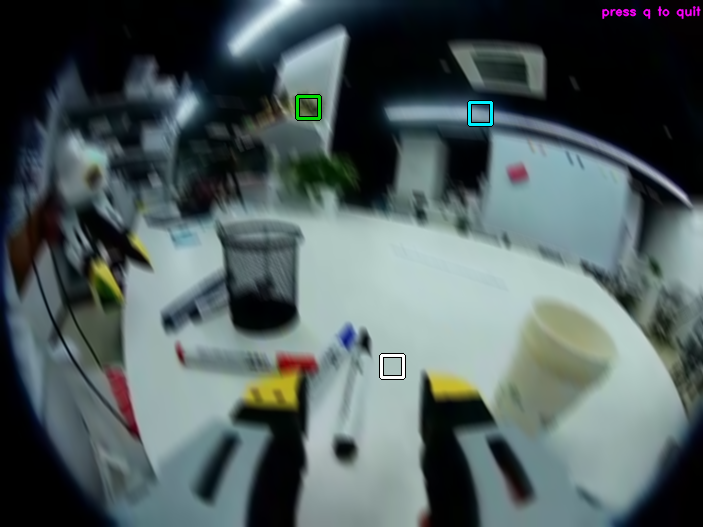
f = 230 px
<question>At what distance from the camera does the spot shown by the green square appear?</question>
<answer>113.9 cm</answer>
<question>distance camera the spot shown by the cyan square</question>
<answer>284.9 cm</answer>
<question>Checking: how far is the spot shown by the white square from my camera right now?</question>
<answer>19.7 cm</answer>
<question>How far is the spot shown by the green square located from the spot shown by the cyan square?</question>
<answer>323.7 cm</answer>
